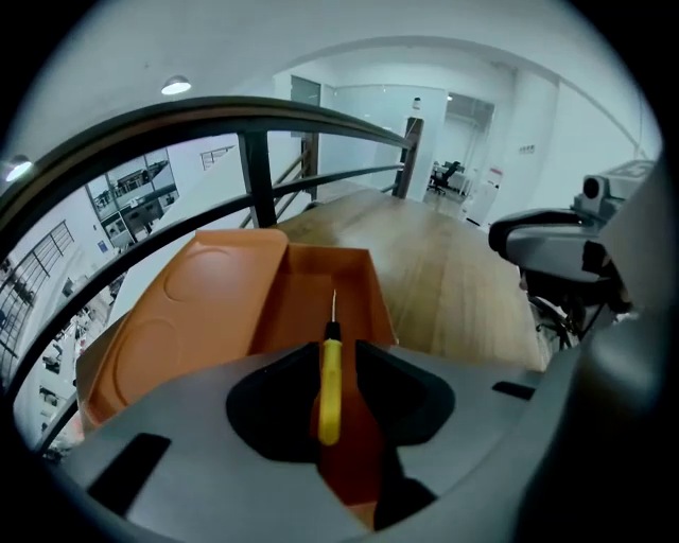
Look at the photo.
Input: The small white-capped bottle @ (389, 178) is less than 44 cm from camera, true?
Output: There isn't a small white-capped bottle in this view.
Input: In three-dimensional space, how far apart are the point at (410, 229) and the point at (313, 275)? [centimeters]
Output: approximately 26.8 cm
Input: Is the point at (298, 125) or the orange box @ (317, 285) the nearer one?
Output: the orange box @ (317, 285)
